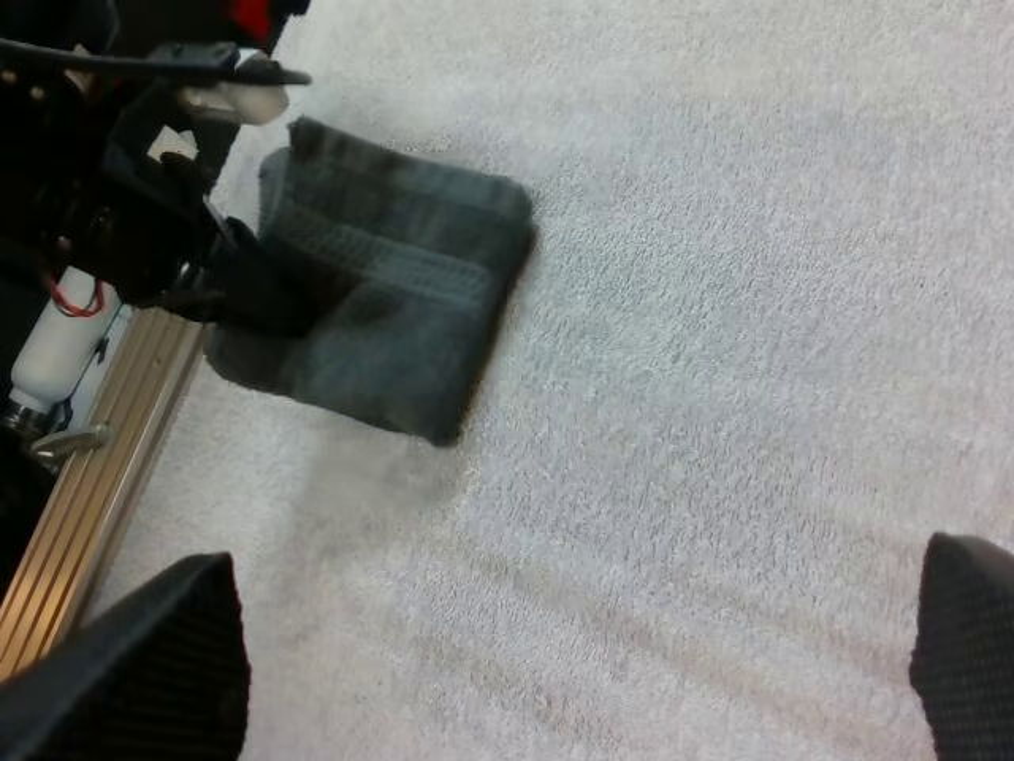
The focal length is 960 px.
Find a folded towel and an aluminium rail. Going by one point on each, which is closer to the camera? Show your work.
Folded towel: at (387, 303), depth ≈ 52.9 cm
Aluminium rail: at (95, 474), depth ≈ 65.2 cm
Comparison: 52.9 < 65.2
Answer: folded towel
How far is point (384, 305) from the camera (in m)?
0.529
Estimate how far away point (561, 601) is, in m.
0.443
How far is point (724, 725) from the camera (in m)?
0.384
